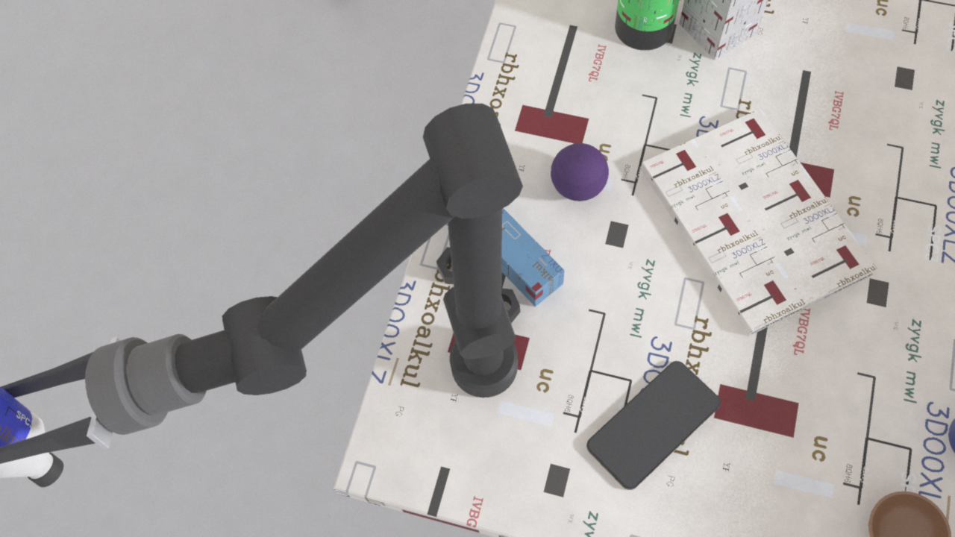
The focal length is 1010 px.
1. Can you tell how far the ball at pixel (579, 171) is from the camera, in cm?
116.8 cm.
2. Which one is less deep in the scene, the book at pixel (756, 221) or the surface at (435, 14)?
The book at pixel (756, 221).
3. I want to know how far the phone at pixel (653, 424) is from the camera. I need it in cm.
109.9 cm.
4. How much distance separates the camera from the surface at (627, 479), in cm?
107.5 cm.
